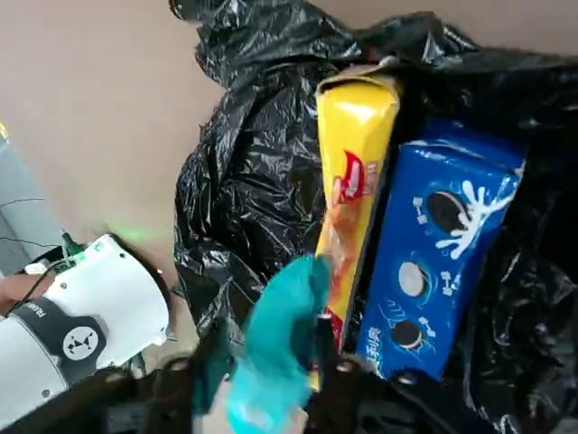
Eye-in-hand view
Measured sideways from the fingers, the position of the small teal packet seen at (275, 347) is 2 mm right.
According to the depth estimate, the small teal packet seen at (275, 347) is 149 mm from the camera.
